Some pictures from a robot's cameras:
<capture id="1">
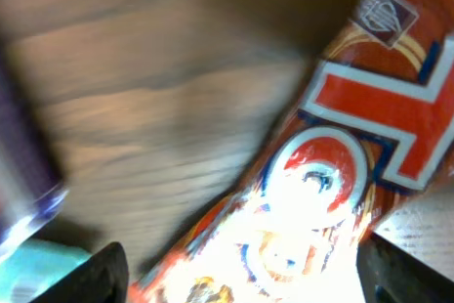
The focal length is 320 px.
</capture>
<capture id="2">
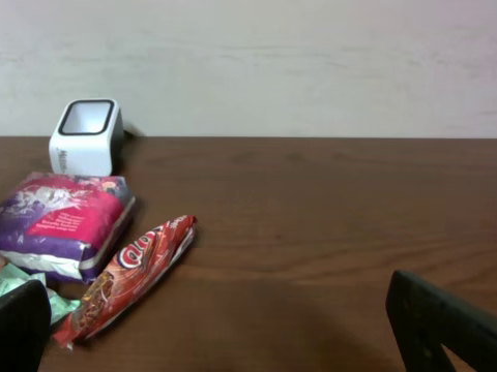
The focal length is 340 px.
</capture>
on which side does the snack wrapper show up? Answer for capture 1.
right
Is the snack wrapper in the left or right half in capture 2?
left
